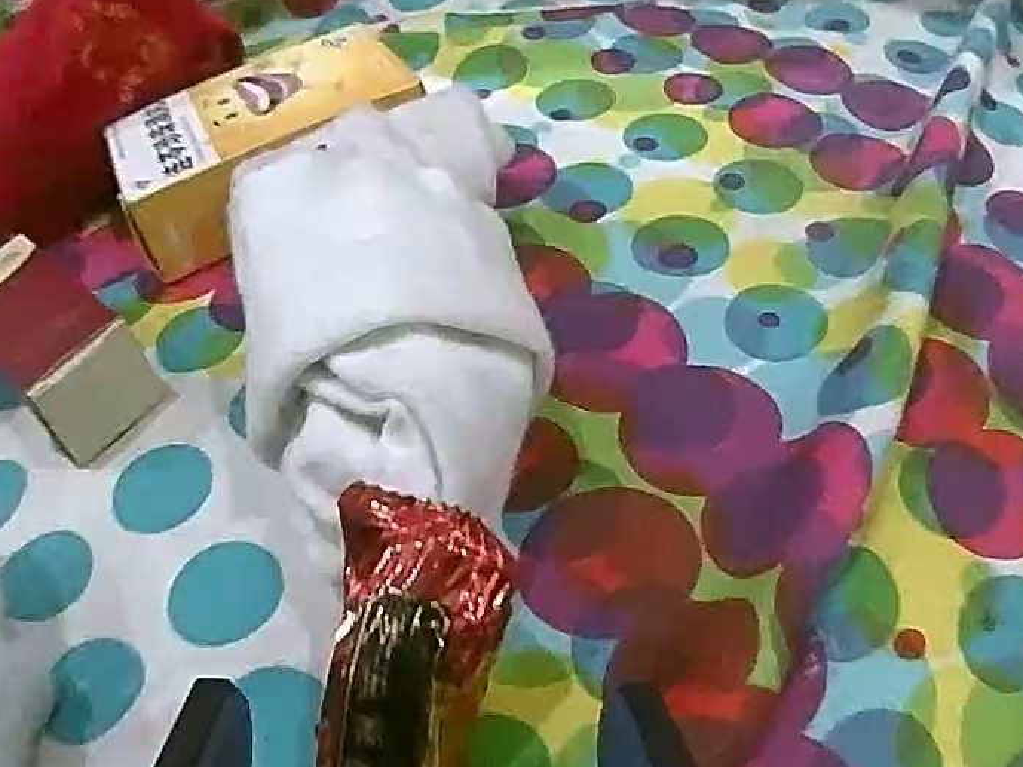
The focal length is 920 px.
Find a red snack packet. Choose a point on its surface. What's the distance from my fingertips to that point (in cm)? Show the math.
Where the fingertips would meet: pixel (429, 721), depth ≈ 12.9 cm
Red snack packet: pixel (404, 695), depth ≈ 12.8 cm
Ahead = object depth - fingertip depth = 12.8 - 12.9 = -0.1 cm
Right of the fingertips ≈ -0.4 cm
Down from the fingertips ≈ -0.4 cm
Straight-line distance = √(ahead² + right² + down²) = √((-0.1)² + (-0.4)² + (-0.4)²) = 0.6 cm
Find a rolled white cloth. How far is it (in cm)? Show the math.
Location: (388, 293)
Opposite edges: (245, 326), (535, 304)
Size in the image = √((535 - 245)² + (326 - 304)²) = 291 px
Physical size ≈ 5.1 cm
Distance from the camera = focal length × physical size / size in the image = 920 × 5.1 / 291 = 16.1 cm
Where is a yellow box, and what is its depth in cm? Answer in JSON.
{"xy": [263, 131], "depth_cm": 22.9}
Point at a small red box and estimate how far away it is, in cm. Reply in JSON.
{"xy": [63, 344], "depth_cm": 19.5}
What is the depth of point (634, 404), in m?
0.192
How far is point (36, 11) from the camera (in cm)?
23.0
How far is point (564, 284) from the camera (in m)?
0.216
